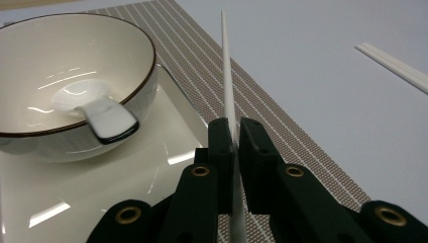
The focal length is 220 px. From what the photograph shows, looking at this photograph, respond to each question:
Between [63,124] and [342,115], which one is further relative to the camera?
[342,115]

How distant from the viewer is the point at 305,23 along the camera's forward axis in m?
0.34

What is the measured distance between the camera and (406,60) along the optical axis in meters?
0.30

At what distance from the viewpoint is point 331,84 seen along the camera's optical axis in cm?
25.1

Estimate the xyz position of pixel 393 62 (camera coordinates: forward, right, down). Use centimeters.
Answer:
(28.5, 23.5, -7.8)

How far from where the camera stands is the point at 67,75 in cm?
17.6

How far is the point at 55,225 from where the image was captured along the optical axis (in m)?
0.14

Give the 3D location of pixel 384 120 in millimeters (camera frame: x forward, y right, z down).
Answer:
(222, 174, -1)

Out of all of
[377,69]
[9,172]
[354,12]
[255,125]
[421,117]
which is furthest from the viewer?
[354,12]

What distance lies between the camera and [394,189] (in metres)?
0.18

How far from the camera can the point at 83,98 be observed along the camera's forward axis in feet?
0.58

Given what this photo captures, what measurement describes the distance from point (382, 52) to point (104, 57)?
1.137ft

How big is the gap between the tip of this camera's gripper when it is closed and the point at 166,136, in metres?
0.09

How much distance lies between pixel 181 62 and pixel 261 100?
101mm

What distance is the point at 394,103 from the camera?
0.24m

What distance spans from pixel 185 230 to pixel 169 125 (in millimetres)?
146

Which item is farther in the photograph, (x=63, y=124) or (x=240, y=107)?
(x=240, y=107)

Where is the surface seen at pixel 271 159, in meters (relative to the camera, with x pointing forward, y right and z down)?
(0.076, 0.020, 0.013)

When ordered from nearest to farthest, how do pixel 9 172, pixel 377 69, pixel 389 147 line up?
pixel 9 172, pixel 389 147, pixel 377 69

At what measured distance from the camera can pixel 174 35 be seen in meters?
0.28

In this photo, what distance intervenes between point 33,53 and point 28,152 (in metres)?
0.09

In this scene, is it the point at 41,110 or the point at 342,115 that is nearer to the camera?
the point at 41,110

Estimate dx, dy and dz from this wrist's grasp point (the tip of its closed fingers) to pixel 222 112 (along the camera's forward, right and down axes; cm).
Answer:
(9.5, -0.2, -1.6)

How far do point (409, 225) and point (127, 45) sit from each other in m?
0.18

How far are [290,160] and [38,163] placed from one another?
19.4cm

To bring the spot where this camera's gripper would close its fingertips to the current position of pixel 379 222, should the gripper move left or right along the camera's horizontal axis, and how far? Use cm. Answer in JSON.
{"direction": "right", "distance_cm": 3.1}

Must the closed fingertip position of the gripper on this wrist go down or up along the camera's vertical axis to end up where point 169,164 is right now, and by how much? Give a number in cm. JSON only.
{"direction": "down", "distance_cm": 2.5}
